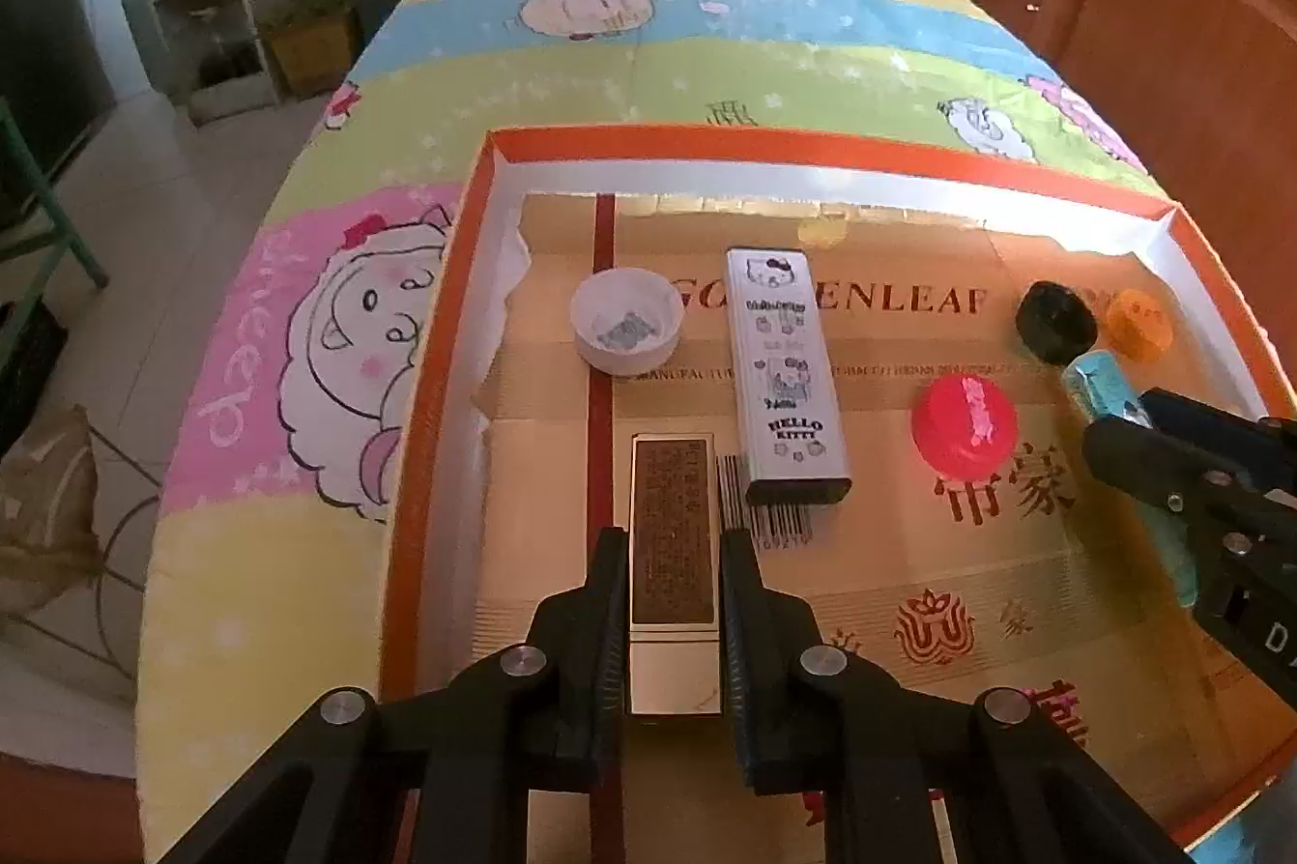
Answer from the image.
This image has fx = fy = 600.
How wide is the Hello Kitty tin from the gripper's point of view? 2.6 centimetres
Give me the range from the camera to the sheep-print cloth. 27.6 centimetres
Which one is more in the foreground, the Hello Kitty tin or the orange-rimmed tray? The Hello Kitty tin
